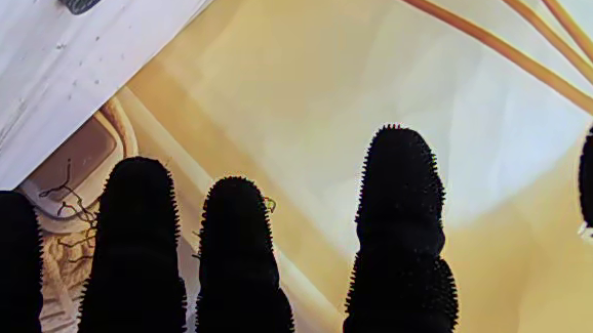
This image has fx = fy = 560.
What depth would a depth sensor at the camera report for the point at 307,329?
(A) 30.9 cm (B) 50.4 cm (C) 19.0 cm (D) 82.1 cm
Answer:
(B) 50.4 cm
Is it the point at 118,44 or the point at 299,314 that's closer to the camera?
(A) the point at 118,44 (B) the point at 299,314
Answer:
(A) the point at 118,44
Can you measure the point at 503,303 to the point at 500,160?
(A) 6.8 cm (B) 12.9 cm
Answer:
(B) 12.9 cm
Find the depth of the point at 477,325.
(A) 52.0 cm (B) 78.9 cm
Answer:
(A) 52.0 cm
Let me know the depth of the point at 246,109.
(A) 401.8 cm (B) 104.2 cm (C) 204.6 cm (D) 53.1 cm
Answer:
(D) 53.1 cm
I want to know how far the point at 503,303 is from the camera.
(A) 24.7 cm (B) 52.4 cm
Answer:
(B) 52.4 cm
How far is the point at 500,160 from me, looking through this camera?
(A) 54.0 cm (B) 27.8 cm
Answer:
(A) 54.0 cm
